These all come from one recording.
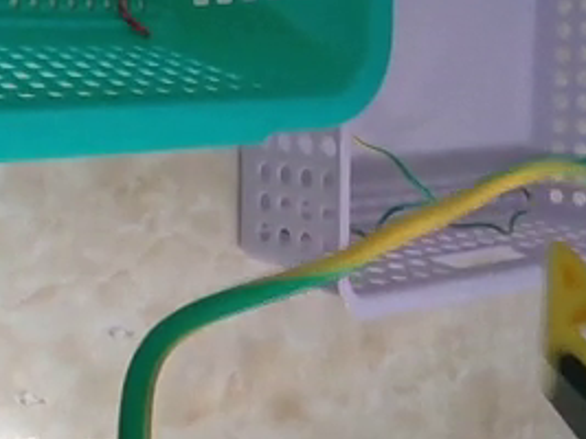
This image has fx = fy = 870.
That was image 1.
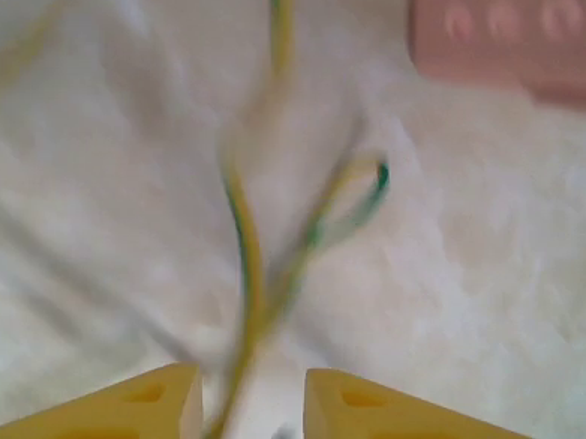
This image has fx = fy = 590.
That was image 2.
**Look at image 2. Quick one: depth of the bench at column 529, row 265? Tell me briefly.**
Looks like 0.214 m.

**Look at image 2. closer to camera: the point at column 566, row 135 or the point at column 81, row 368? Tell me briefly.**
The point at column 81, row 368, I think.

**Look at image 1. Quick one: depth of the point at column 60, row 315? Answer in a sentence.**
That's 0.380 m.

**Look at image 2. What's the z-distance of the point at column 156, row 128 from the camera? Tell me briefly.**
Depth: 0.142 m.

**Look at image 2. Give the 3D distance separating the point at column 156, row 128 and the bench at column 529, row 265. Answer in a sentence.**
My estimate is 0.142 m.

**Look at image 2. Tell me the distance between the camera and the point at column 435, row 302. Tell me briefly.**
Maybe 0.198 m.

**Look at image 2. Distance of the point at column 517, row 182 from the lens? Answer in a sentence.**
The depth is 0.201 m.

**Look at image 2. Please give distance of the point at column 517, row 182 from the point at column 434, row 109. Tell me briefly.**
Somewhere around 0.045 m.

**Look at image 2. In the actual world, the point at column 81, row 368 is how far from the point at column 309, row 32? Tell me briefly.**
About 0.105 m.

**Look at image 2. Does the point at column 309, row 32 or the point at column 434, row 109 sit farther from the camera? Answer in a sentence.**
The point at column 434, row 109 is deeper.

